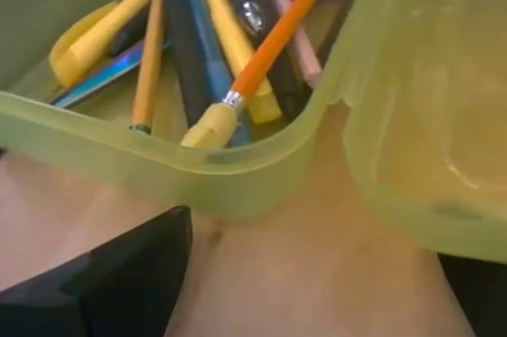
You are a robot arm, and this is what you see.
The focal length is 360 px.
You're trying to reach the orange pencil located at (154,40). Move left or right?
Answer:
left
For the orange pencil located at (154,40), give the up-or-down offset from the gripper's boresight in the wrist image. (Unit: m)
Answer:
0.051 up
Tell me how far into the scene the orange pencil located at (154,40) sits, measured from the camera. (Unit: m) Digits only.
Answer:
0.141
